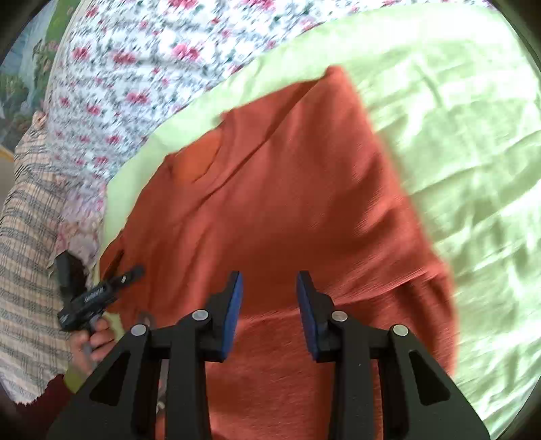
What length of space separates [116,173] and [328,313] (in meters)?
0.71

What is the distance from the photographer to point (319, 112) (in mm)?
165

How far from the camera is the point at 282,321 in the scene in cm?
15.3

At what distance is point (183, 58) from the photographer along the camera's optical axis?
0.800ft

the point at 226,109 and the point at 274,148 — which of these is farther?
the point at 226,109

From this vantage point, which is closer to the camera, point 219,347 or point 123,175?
point 219,347

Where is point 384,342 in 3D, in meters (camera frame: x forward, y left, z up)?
(0.063, -0.046, -0.047)

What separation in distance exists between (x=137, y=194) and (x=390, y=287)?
0.51 meters

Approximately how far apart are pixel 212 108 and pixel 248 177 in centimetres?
16.7

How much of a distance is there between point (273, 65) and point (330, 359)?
0.32 meters

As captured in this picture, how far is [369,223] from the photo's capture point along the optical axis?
0.13m

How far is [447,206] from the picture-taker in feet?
0.34

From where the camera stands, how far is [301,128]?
182mm

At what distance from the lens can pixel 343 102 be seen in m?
0.15

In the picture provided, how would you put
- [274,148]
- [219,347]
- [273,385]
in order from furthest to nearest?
1. [274,148]
2. [273,385]
3. [219,347]

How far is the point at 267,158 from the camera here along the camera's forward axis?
20.8 cm

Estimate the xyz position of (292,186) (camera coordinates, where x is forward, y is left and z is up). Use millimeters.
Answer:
(182, -21, 33)
